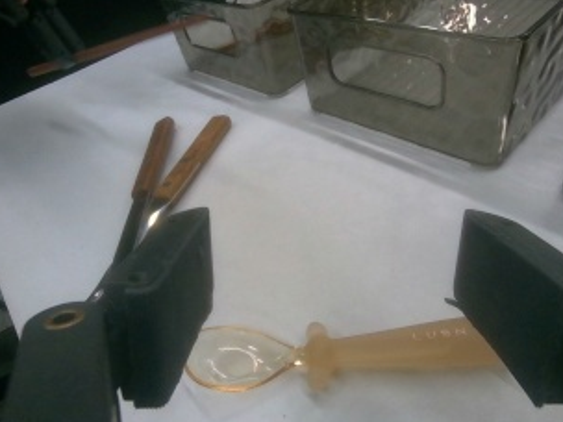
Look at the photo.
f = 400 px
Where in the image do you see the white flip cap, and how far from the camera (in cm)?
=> No white flip cap in this image
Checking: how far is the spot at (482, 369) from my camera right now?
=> 15.3 cm
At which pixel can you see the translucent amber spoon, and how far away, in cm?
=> (350, 348), 16.0 cm
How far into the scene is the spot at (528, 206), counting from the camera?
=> 20.3 cm
